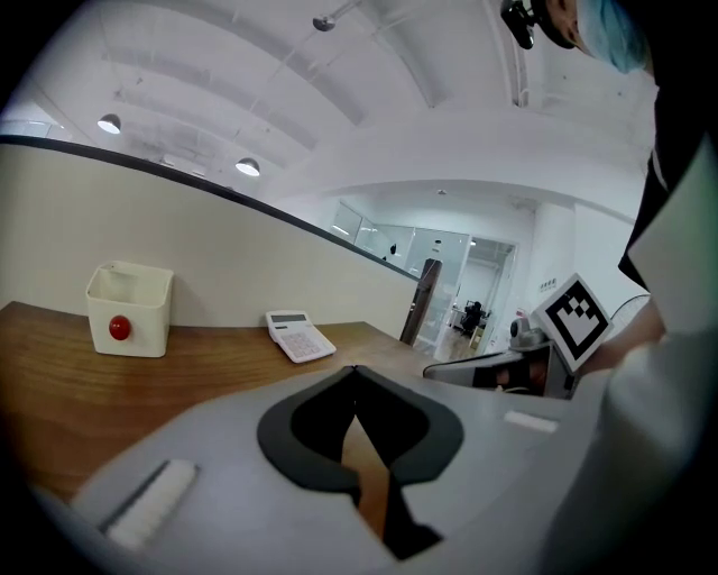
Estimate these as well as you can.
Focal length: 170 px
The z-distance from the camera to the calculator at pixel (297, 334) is 0.36 meters.
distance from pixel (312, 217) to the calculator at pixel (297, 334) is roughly 3.59 meters
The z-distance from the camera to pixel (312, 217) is 3.46 meters.
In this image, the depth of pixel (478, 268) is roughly 3.68 meters.
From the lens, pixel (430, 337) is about 3.27 meters away.
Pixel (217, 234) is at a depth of 0.25 meters.
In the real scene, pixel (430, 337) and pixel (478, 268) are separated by 2.15 meters, point to point.
